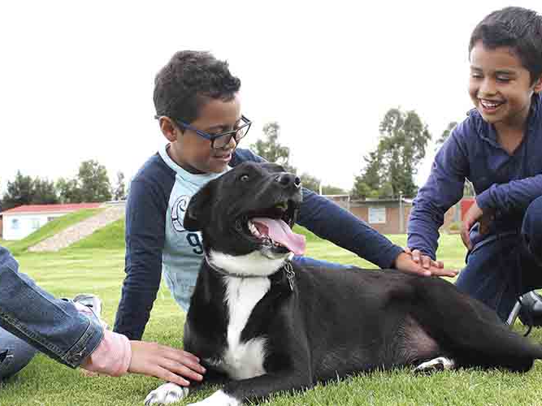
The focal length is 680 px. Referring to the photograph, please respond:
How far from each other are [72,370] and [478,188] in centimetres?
285

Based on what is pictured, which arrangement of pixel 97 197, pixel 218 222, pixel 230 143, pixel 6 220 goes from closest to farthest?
pixel 218 222
pixel 230 143
pixel 6 220
pixel 97 197

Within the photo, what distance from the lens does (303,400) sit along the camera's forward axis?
8.66ft

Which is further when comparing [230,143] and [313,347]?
[230,143]

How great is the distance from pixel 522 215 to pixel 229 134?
6.40ft

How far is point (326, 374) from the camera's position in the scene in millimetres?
3190

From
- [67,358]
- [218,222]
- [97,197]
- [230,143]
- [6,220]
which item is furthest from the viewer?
[97,197]

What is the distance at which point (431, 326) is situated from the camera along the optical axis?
353cm

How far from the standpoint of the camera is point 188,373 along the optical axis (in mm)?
2806

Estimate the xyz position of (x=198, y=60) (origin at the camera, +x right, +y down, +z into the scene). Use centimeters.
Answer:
(-43, -85, 405)

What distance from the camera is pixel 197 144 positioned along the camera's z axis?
392cm

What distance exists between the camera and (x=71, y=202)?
205 ft

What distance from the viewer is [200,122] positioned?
3.84m

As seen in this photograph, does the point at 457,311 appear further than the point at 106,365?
Yes

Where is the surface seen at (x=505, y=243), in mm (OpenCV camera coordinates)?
(1542, 266, 4575)

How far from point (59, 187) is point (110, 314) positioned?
59640 millimetres

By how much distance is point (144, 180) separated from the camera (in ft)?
13.3

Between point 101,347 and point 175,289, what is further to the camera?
point 175,289

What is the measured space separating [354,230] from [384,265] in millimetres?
268

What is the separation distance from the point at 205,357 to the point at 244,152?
1.79 meters

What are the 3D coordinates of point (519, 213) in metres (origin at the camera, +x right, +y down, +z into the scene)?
(1.56, 0.06, 4.36)

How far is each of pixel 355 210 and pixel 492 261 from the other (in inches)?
1834

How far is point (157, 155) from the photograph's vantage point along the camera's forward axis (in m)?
4.29
